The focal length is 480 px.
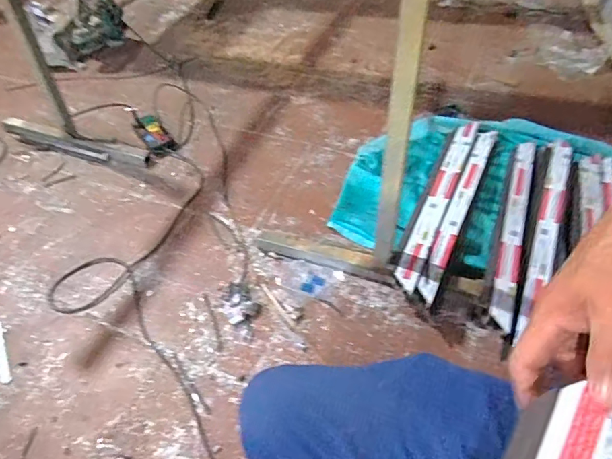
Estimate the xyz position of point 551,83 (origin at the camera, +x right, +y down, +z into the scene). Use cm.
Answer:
(84.7, -50.8, 172.8)

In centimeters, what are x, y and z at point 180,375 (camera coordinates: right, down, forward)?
(-27.5, 32.0, 103.5)

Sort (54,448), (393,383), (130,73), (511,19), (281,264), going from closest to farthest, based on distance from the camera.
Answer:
(393,383) → (54,448) → (281,264) → (130,73) → (511,19)

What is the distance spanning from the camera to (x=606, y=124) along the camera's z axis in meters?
1.546

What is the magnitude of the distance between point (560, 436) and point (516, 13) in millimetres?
2247

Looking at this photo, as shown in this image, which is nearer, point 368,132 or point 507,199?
point 507,199

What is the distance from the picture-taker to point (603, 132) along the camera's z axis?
1544 millimetres

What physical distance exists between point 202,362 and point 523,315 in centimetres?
68.4

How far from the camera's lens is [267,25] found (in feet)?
6.964

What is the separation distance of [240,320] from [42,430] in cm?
46.5

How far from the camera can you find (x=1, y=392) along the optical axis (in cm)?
102.0

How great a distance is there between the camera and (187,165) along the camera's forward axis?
59.69 inches

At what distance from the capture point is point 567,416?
0.324m

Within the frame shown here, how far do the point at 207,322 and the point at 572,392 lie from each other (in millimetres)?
901

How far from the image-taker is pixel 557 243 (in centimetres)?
114.4

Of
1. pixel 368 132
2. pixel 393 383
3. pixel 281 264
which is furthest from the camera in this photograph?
pixel 368 132

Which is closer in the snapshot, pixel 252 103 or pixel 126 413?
pixel 126 413

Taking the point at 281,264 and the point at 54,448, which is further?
the point at 281,264

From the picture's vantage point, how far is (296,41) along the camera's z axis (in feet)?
6.726

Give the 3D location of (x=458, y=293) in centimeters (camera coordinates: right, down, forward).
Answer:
(34.7, 14.5, 112.3)

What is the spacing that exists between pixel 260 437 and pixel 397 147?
612mm

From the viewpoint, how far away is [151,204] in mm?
1407

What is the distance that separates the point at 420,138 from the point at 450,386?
1.176 meters
